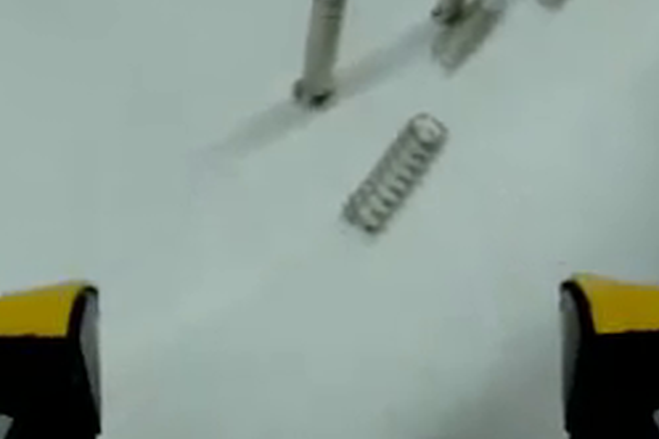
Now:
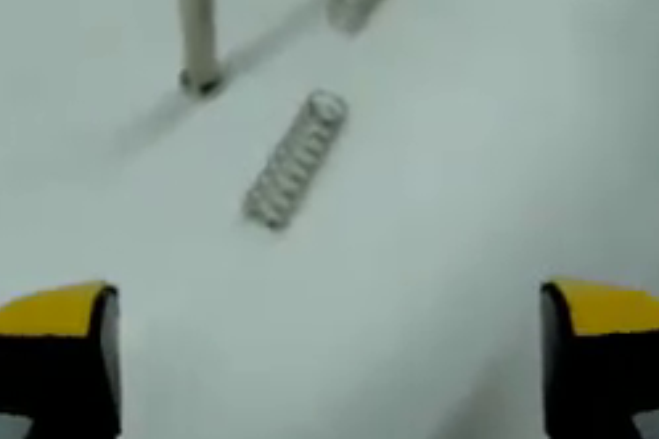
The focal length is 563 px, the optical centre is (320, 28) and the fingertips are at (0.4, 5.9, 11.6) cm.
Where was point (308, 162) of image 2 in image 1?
[407, 178]
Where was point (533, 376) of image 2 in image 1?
[556, 374]
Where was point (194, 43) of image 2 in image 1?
[316, 57]
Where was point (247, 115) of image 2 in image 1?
[353, 129]
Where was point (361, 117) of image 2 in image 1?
[456, 143]
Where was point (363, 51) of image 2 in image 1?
[461, 85]
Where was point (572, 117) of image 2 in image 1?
[640, 164]
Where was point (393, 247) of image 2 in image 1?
[473, 262]
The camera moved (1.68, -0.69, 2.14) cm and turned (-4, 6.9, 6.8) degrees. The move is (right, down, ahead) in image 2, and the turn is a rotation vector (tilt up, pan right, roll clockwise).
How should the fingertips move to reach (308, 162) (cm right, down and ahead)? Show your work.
Same point in image 1: (407, 178)
Lens distortion: too large to triangulate
Depth ≈ 19.0 cm
Right of the camera = (x − centre x) × depth ÷ focal length = (308 − 320) × 19.0 ÷ 563 = -0.4 cm
Down from the camera = (y − centre y) × depth ÷ focal length = (162 − 28) × 19.0 ÷ 563 = 4.5 cm
From the fingertips = (right, down, depth) − fingertips = (-0.4, 4.5, 19.0) − (0.4, 5.9, 11.6) = (-0.8, -1.4, 7.4) cm
If I closed now, would that point be between the fingertips? no
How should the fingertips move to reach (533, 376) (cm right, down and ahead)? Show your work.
Same point in image 1: (556, 374)
Lens distortion: too large to triangulate
Depth ≈ 14.3 cm
Right of the camera ≈ 6.7 cm
Down from the camera ≈ 10.9 cm
From the fingertips = (right, down, depth) − fingertips = (6.7, 10.9, 14.3) − (0.4, 5.9, 11.6) = (6.3, 5.0, 2.7) cm
If I closed now, would that point be between the fingertips? no
